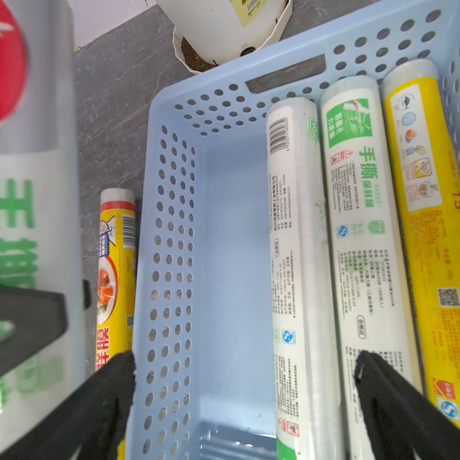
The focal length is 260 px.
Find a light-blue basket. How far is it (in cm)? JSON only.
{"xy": [204, 398], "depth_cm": 25.2}
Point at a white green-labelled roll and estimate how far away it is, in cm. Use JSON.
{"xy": [306, 360], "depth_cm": 17.7}
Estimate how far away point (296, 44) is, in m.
0.193
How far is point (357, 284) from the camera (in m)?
0.176
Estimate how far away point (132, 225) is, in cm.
32.1
